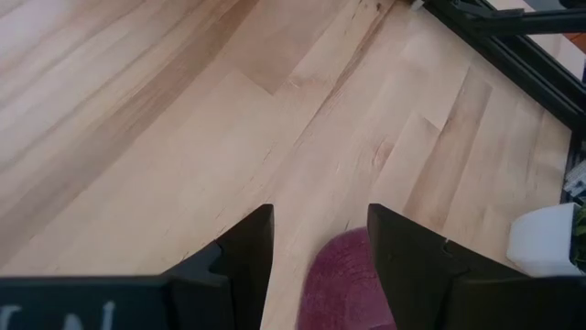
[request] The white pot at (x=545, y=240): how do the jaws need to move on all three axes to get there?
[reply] 24.5cm right / 11.7cm down / 16.2cm forward
